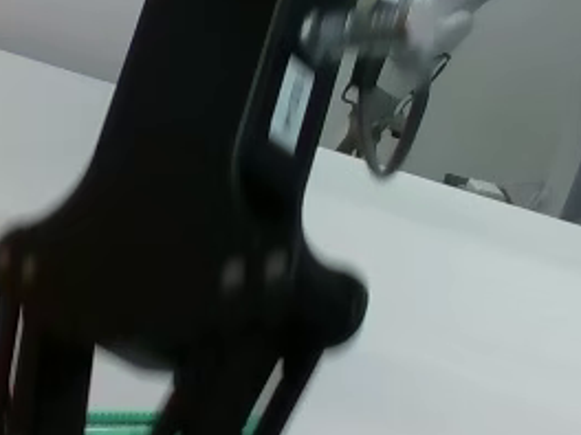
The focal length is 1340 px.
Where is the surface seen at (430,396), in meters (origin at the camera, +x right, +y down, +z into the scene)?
(0.053, 0.068, 0.523)

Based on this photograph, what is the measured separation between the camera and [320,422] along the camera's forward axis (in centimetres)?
47.7

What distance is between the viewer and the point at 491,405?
1.751 feet

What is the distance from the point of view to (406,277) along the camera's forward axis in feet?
2.069

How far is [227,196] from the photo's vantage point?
294 millimetres

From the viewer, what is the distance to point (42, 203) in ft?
1.920

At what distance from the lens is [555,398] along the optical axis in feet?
1.824

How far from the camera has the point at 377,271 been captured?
0.625 meters

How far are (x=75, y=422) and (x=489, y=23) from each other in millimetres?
2339

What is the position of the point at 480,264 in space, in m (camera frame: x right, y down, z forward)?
(0.094, 0.023, 0.676)

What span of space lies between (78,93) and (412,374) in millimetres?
297

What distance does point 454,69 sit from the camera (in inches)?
102.45

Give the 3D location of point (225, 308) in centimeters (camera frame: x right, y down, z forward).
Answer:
(-1.4, 1.9, 28.4)

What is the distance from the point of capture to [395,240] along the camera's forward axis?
0.669 meters

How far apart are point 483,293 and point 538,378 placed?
0.080m
